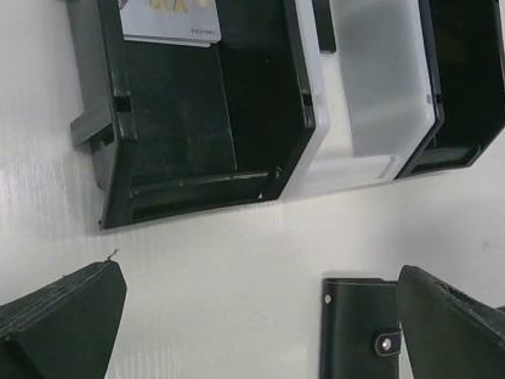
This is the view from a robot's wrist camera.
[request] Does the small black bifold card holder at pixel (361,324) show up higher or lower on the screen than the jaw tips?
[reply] lower
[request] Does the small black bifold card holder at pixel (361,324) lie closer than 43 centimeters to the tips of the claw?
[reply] yes
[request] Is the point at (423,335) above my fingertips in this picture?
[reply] no
